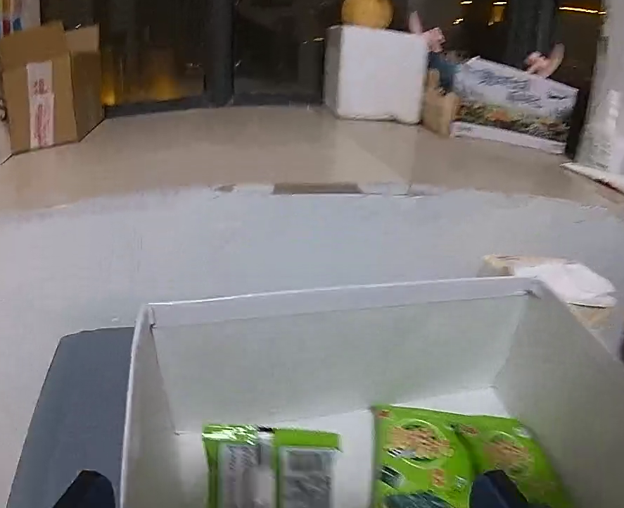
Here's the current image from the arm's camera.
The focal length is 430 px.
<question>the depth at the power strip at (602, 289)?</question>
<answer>I don't see a power strip.</answer>
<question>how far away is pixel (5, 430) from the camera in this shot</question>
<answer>The depth is 459 mm.</answer>
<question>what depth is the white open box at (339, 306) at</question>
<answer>The depth is 280 mm.</answer>
